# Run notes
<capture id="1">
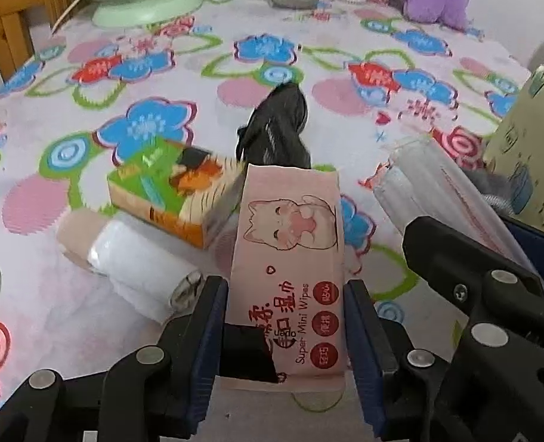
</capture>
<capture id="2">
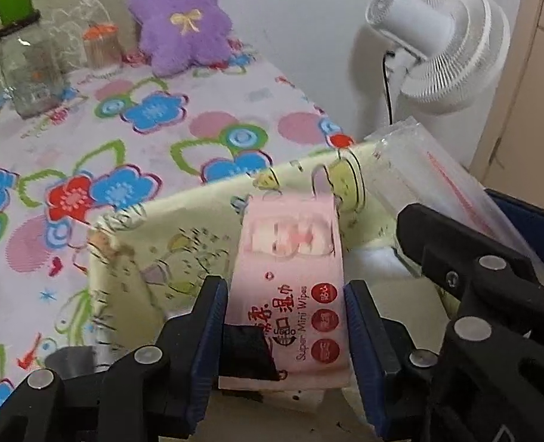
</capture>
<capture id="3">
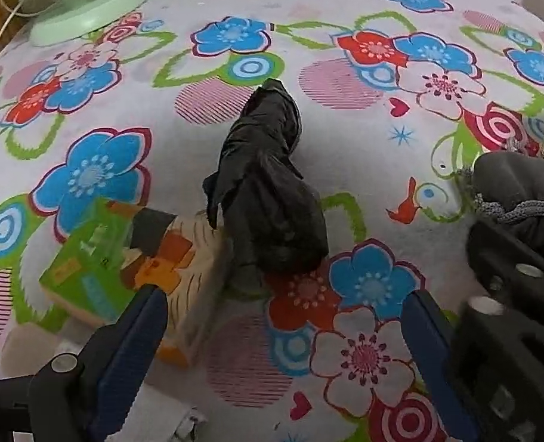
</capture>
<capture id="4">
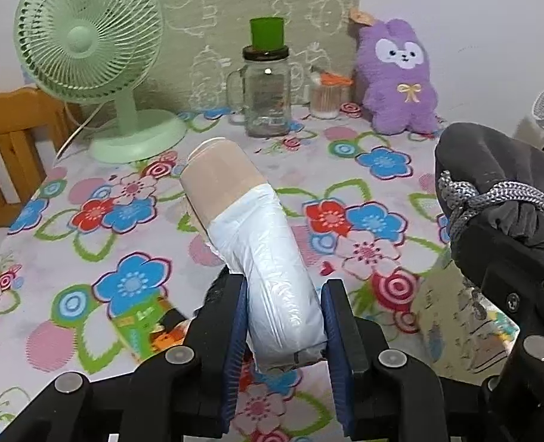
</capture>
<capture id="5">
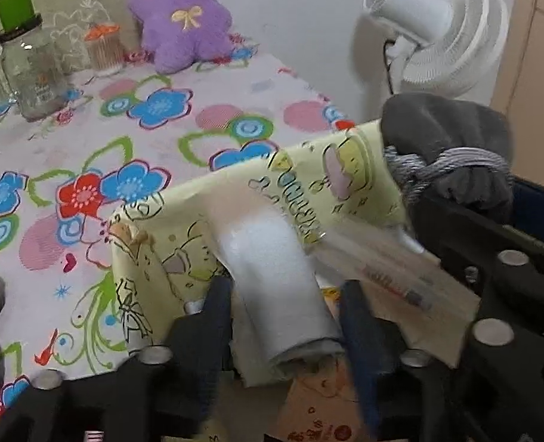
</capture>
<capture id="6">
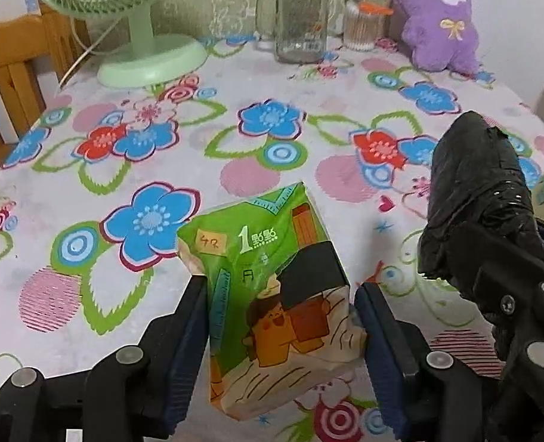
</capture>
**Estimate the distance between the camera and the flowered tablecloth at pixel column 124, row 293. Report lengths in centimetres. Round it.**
25 centimeters

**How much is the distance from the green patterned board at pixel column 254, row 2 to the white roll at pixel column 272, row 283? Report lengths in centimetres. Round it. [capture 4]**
61 centimeters

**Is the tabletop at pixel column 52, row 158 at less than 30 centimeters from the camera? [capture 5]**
no

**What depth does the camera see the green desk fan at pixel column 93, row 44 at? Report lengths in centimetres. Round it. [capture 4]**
38 centimeters

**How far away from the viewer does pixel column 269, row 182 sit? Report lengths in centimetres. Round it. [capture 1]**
15 centimeters

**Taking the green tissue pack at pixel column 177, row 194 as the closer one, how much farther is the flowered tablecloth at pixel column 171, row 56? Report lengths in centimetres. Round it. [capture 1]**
16 centimeters

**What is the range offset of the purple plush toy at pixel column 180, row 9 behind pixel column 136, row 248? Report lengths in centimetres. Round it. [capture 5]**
28 centimeters

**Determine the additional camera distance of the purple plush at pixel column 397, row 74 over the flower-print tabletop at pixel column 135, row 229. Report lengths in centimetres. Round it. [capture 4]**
13 centimeters

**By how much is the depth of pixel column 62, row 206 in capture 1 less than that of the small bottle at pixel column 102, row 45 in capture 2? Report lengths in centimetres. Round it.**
24 centimeters

